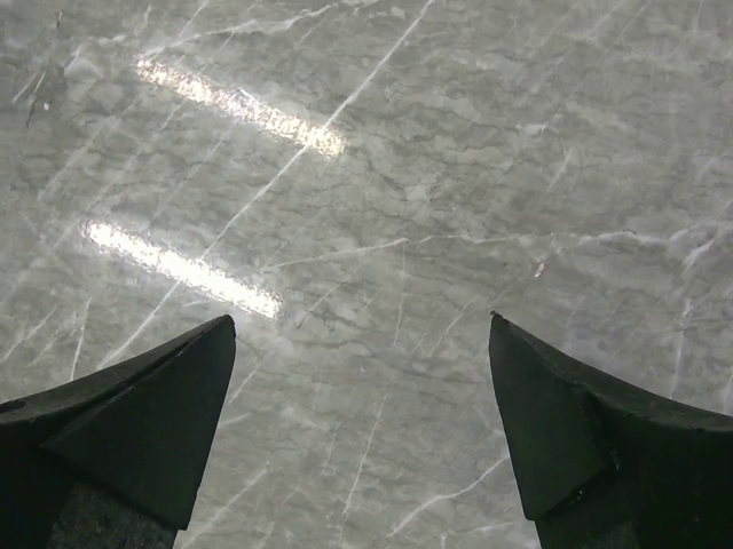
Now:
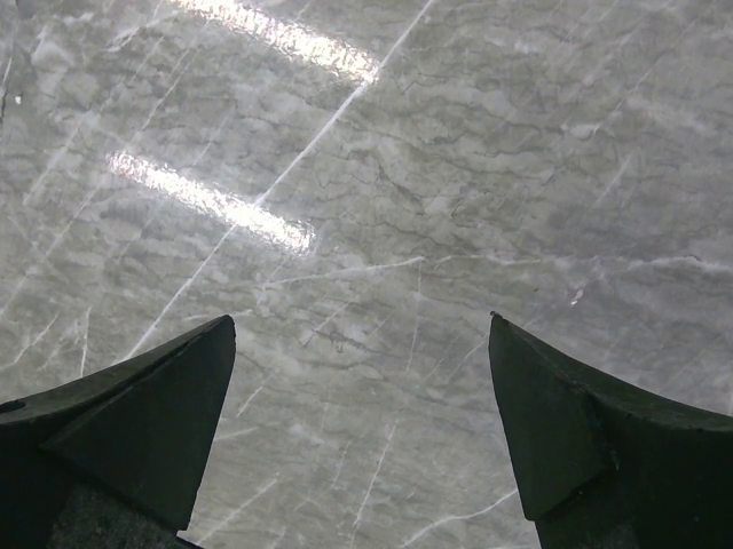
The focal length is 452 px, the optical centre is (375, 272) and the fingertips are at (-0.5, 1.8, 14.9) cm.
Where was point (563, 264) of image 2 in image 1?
[526, 241]
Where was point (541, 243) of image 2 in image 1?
[506, 223]
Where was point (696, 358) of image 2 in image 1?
[643, 321]
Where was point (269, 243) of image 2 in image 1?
[269, 229]
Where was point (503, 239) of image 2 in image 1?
[474, 220]
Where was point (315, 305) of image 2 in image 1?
[309, 287]
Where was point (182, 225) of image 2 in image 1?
[189, 216]
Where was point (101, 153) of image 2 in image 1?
[118, 152]
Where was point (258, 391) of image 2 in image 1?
[252, 375]
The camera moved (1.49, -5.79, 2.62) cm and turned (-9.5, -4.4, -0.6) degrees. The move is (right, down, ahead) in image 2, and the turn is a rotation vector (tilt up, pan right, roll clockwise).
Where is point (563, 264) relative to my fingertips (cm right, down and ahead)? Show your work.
In image 1: (526, 241)
Lens distortion: small
Without the rotation = (526, 241) rotated by (9.5, 4.4, 0.6) degrees = (571, 164)
Shift in y = 164 − 264 = -100 px
Pixels from centre = 164 − 272 = -108 px
Depth = (focal length × move down − pixels from centre × move ahead) / shift = (452 × (-5.79) − (-108) × 2.62) / (-100) = (-2617.08 − (-282.96)) / (-100) = -2334.12 / (-100) = 23.3 cm
Right of the camera = (x − centre x) × depth / focal length = (563 − 375) × 23.3 / 452 = 9.7 cm
Down from the camera = (y − centre y) × depth / focal length = (264 − 272) × 23.3 / 452 = -0.4 cm
Offset = (right, down, depth) − fingertips = (9.7, -0.4, 23.3) − (-0.5, 1.8, 14.9) = (10.2, -2.2, 8.4) cm
Would closing now pinch that exact spot? no
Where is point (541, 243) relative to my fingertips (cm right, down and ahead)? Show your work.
In image 1: (506, 223)
Lens distortion: small
Without the rotation = (506, 223) rotated by (9.5, 4.4, 0.6) degrees = (551, 144)
Shift in y = 144 − 243 = -99 px
Pixels from centre = 144 − 272 = -128 px
Depth = (focal length × move down − pixels from centre × move ahead) / shift = (452 × (-5.79) − (-128) × 2.62) / (-99) = (-2617.08 − (-335.36)) / (-99) = -2281.72 / (-99) = 23.0 cm
Right of the camera = (x − centre x) × depth / focal length = (541 − 375) × 23.0 / 452 = 8.4 cm
Down from the camera = (y − centre y) × depth / focal length = (243 − 272) × 23.0 / 452 = -1.5 cm
Offset = (right, down, depth) − fingertips = (8.4, -1.5, 23.0) − (-0.5, 1.8, 14.9) = (8.9, -3.3, 8.1) cm
Would closing now pinch that exact spot? no
